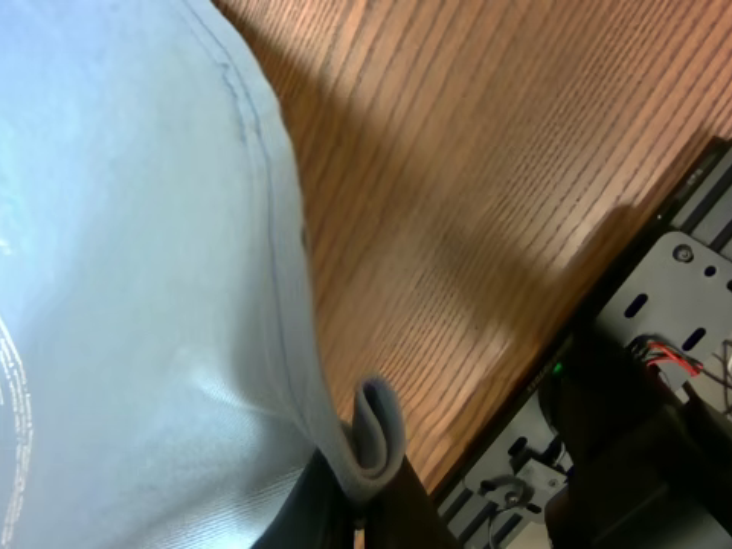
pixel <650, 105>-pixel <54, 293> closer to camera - pixel <650, 105>
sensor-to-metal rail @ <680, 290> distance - 0.268 m
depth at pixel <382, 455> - 0.078 m
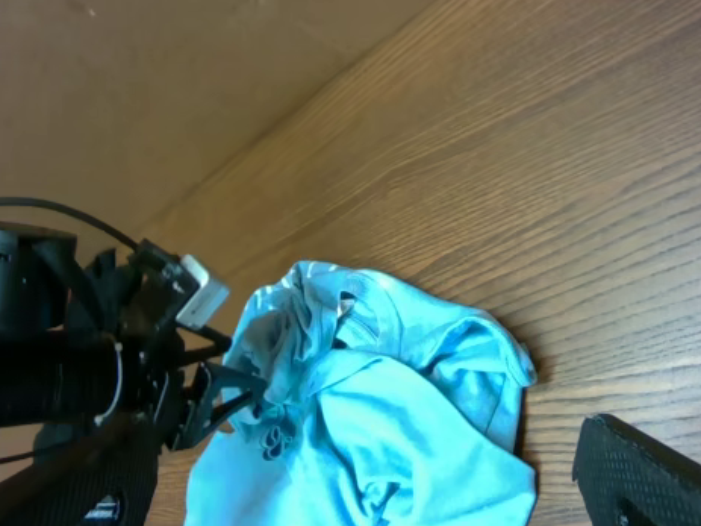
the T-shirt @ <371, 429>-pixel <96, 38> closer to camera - the T-shirt @ <371, 429>
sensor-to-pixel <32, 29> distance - 0.436 m
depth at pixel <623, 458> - 0.077 m
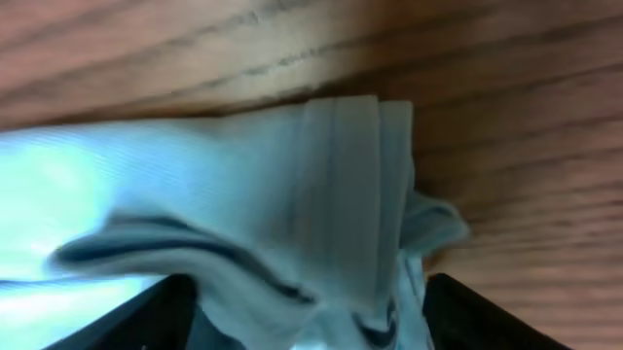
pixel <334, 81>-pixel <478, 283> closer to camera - pixel <334, 81>
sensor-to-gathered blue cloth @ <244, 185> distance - 0.078 m
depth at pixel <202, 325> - 0.094 m
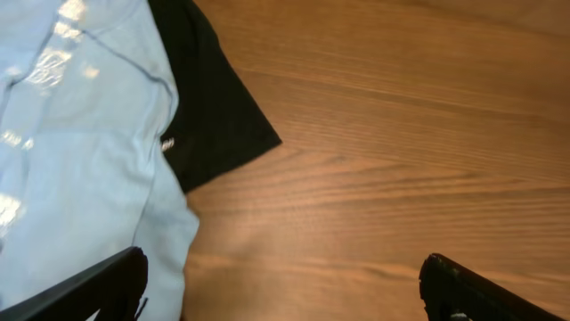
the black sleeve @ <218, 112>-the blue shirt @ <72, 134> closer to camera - the blue shirt
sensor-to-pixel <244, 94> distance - 0.335 m
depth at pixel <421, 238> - 0.339 m
